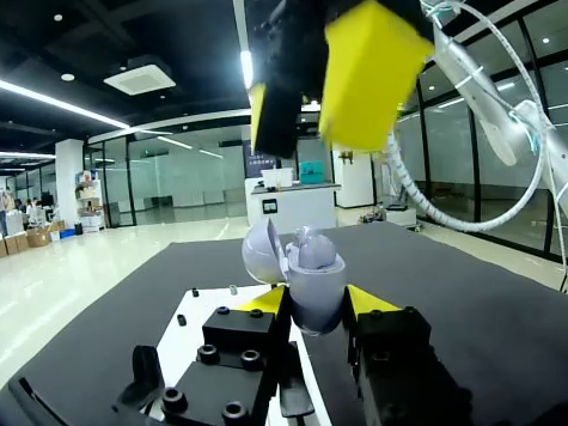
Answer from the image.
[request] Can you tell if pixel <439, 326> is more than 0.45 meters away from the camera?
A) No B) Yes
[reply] A
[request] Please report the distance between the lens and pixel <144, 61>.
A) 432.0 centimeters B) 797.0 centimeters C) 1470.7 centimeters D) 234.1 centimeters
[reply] D
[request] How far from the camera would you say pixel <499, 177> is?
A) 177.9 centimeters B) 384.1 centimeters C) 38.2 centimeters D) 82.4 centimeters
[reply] A
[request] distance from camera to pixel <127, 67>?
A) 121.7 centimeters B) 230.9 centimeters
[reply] B
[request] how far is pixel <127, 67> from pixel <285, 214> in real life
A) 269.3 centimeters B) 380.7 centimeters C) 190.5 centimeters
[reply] A
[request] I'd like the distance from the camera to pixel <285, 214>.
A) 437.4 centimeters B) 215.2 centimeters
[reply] B
